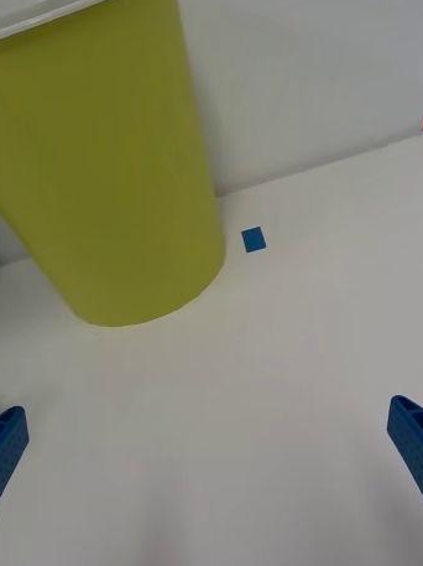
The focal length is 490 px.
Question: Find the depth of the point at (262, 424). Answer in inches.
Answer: 11.6 in

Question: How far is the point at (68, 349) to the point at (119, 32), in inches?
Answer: 9.6 in

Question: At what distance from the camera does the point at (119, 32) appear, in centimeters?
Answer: 27.4 cm

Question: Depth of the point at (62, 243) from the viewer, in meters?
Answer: 0.348 m

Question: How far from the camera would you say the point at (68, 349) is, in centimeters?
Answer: 40.0 cm

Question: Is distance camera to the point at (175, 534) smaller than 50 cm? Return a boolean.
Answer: True

